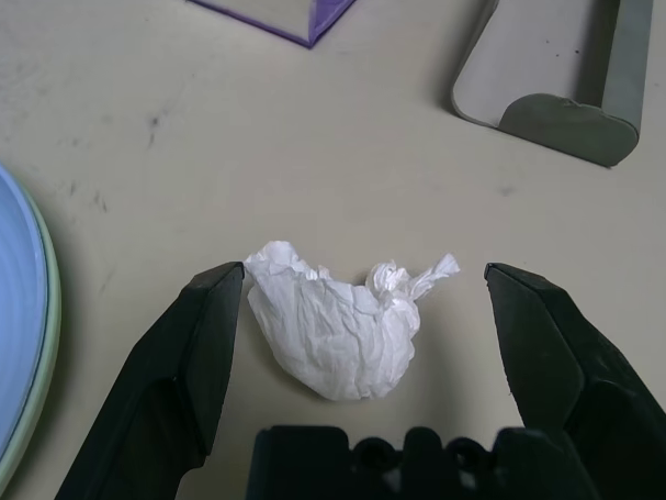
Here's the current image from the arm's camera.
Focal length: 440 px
Does the camera see point x=105, y=428 at a greater distance than point x=306, y=146? Reply YES or NO.
NO
Does the camera see the tissue wad near x=337, y=329 at a greater distance than point x=180, y=141? Reply YES or NO.
NO
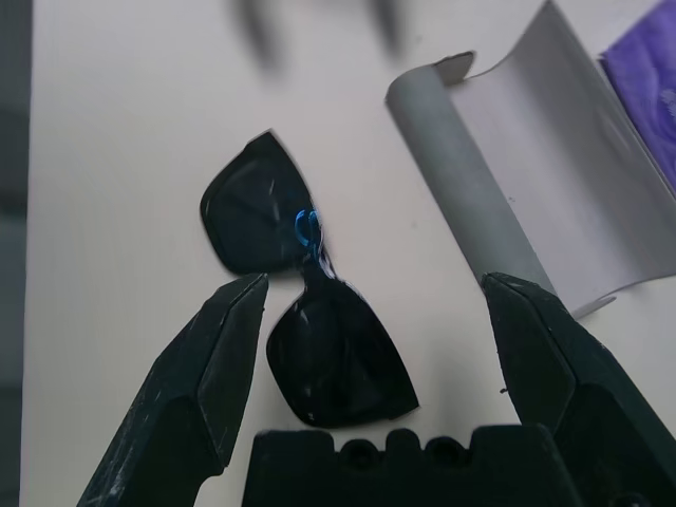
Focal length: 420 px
Does the camera see point x=173, y=98 at a greater distance than point x=21, y=342? Reply YES or NO.
YES
Does the camera see point x=538, y=45 at a greater distance than point x=94, y=265? Reply YES or NO.
YES
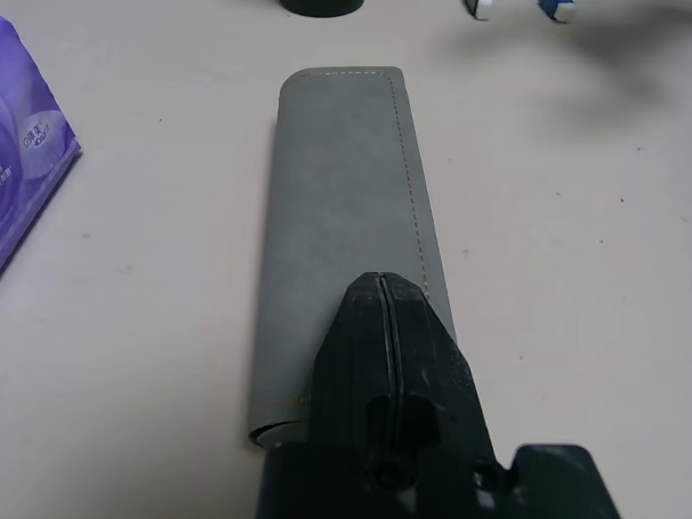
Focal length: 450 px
Does the camera see point x=199, y=29 at a greater distance than the tabletop near x=577, y=215? Reply YES or NO.
YES
Does the camera see point x=214, y=382 at a greater distance than point x=86, y=225? Reply YES or NO.
NO
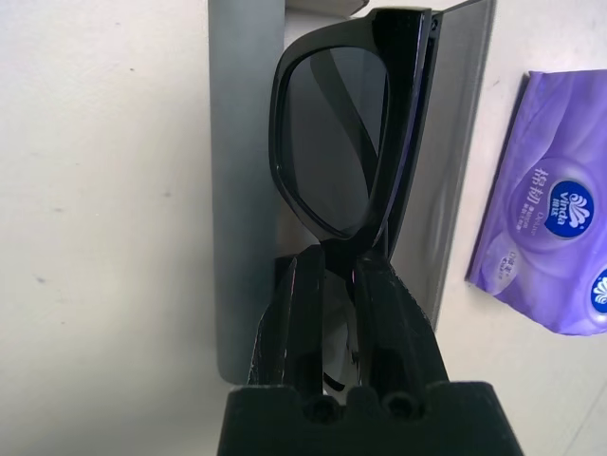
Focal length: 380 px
Does the camera see point x=342, y=263 at a greater distance than point x=201, y=308? Reply YES or NO.
NO
Does the camera see the black sunglasses near x=347, y=142 at a greater distance than point x=504, y=267? Reply YES or NO.
NO
